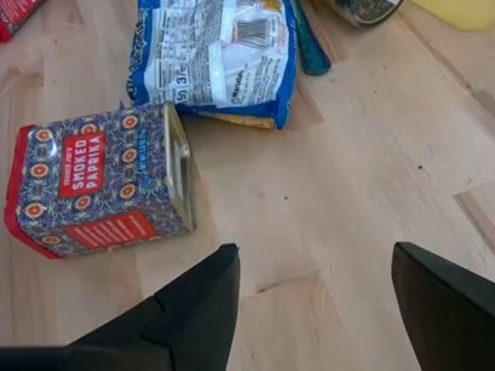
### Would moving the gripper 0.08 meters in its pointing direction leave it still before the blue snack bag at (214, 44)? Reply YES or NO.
YES

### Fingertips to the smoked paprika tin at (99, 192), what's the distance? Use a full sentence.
The distance from the fingertips to the smoked paprika tin at (99, 192) is 0.128 meters.

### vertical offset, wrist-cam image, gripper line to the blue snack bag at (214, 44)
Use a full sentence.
For the arm to point straight at the blue snack bag at (214, 44), its up/down shift in the gripper's own frame is 0.059 meters up.

